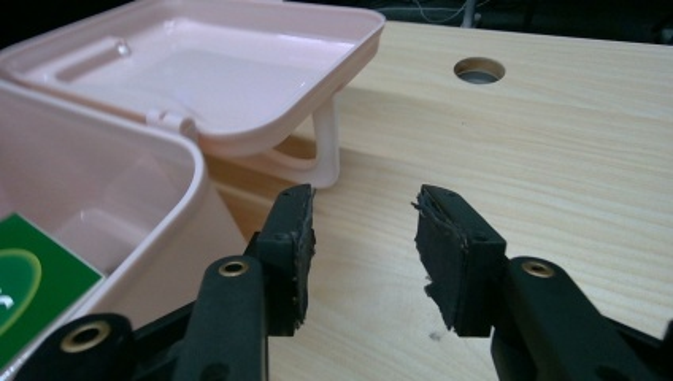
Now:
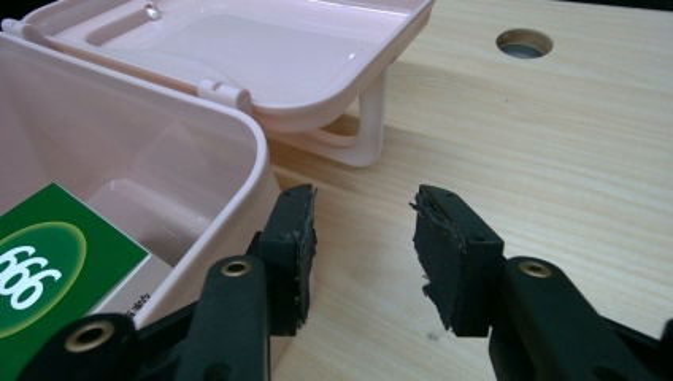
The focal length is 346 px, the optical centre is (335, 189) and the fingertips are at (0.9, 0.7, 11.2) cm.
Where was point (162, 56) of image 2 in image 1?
[127, 90]
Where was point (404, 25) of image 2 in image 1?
[349, 53]
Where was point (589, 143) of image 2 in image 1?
[539, 160]
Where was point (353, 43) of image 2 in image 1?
[304, 72]
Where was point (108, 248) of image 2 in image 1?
[62, 273]
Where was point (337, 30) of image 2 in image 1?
[293, 62]
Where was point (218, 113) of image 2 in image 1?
[163, 140]
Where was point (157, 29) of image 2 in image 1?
[126, 66]
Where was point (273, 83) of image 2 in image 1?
[229, 111]
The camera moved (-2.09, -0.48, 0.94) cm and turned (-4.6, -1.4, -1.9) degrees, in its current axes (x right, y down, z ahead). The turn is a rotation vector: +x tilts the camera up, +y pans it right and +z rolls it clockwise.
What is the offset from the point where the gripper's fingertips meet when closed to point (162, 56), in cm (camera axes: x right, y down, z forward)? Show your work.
In image 1: (127, 90)
Lens distortion: small
Corrected for the turn = (127, 90) rotated by (4.6, 1.4, 1.9) degrees = (137, 54)
Shift in x = 137 - 162 = -25 px
Pixels from centre = 137 - 335 = -198 px
Depth = (focal length × move right - pixels from centre × move ahead) / shift = (346 × (-2.09) - (-198) × 0.94) / (-25) = (-723.14 - (-186.12)) / (-25) = -537.02 / (-25) = 21.5 cm
Right of the camera ≈ -10.9 cm
Down from the camera ≈ -8.4 cm
Offset = (right, down, depth) - fingertips = (-10.9, -8.4, 21.5) - (0.9, 0.7, 11.2) = (-11.8, -9.1, 10.3) cm
If I closed now, would that point be between the fingertips? no
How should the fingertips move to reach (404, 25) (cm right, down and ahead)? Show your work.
In image 1: (349, 53)
Lens distortion: small
Corrected for the turn = (349, 53) rotated by (4.6, 1.4, 1.9) degrees = (363, 20)
Shift in x = 363 - 404 = -41 px
Pixels from centre = 363 - 335 = 28 px
Depth = (focal length × move right - pixels from centre × move ahead) / shift = (346 × (-2.09) - 28 × 0.94) / (-41) = (-723.14 - 26.32) / (-41) = -749.46 / (-41) = 18.3 cm
Right of the camera = (x - centre x) × depth / focal length = (404 - 335) × 18.3 / 346 = 3.6 cm
Down from the camera = (y - centre y) × depth / focal length = (25 - 189) × 18.3 / 346 = -8.7 cm
Offset = (right, down, depth) - fingertips = (3.6, -8.7, 18.3) - (0.9, 0.7, 11.2) = (2.7, -9.4, 7.1) cm
If I closed now, would that point be between the fingertips? no
